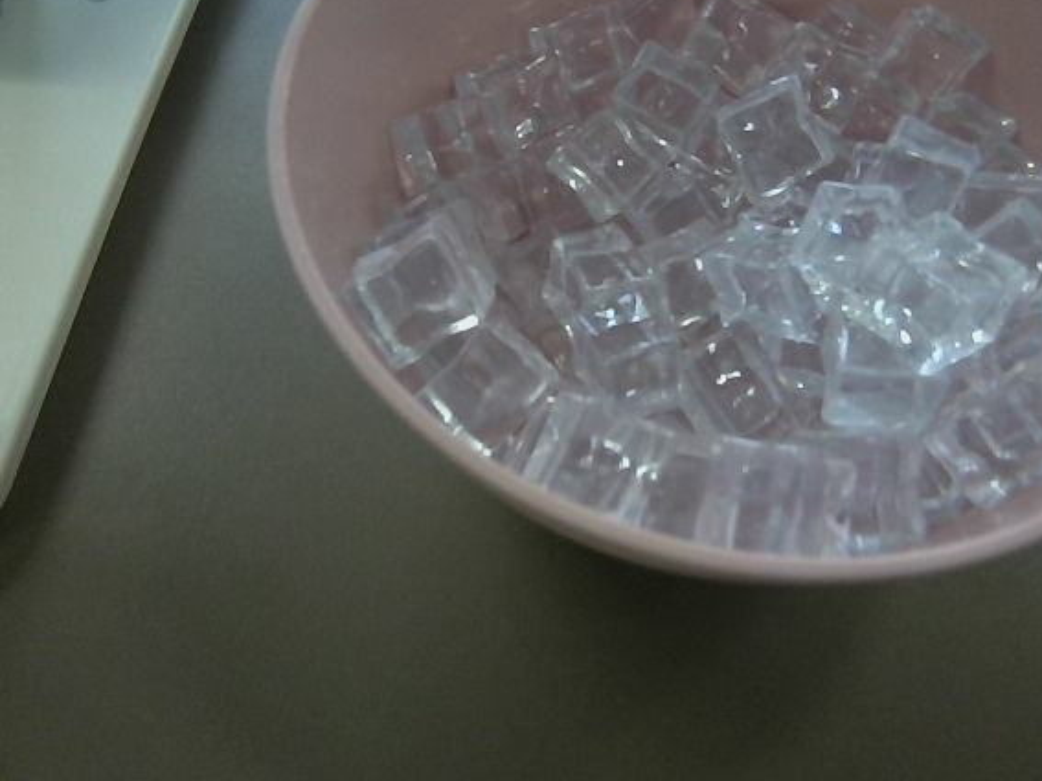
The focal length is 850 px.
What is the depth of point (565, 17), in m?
0.244
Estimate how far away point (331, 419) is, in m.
0.242
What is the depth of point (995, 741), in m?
0.212
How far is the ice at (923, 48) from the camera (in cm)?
23.4
